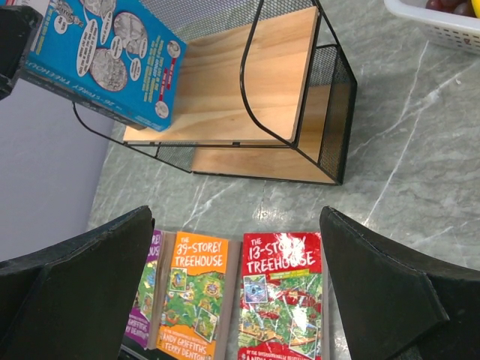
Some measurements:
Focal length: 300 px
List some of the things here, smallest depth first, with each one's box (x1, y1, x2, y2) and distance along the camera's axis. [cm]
1. wooden shelf rack: [113, 0, 357, 184]; 30.9 cm
2. white plastic basket: [384, 0, 480, 55]; 32.7 cm
3. blue box: [0, 0, 186, 131]; 33.0 cm
4. red book: [238, 232, 323, 360]; 40.5 cm
5. orange book: [157, 232, 242, 360]; 47.4 cm

